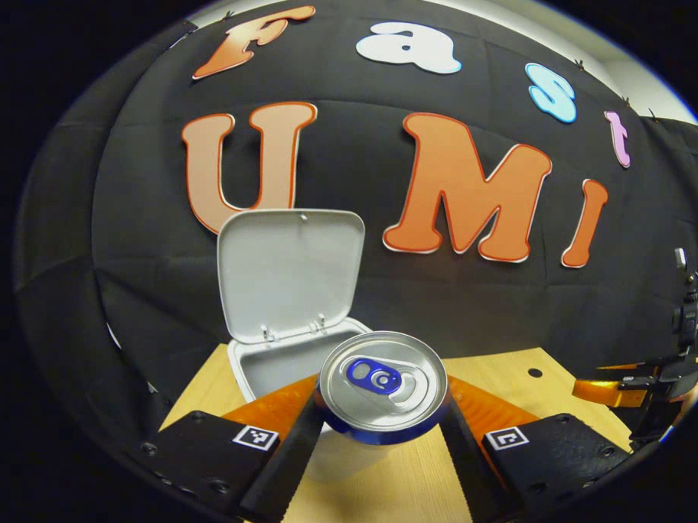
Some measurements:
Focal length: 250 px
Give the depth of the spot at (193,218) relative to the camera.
0.472m.
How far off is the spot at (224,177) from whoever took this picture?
0.433m.
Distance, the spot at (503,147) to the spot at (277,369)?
0.648m.
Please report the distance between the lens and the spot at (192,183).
0.437m.
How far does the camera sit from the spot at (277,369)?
0.364m.
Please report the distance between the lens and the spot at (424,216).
0.444m.
